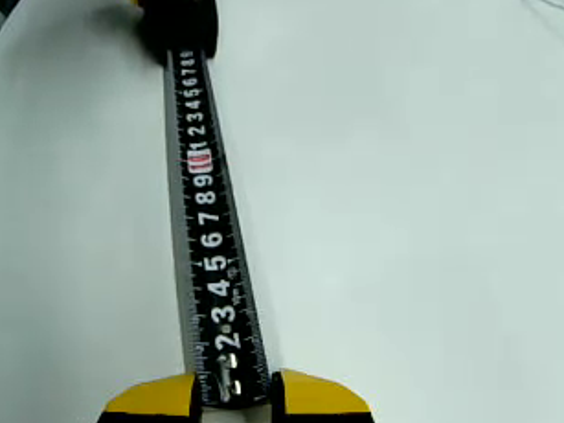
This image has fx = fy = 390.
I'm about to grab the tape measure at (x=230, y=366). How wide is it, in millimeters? around 25 millimeters
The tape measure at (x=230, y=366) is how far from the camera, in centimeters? around 11.7 centimeters
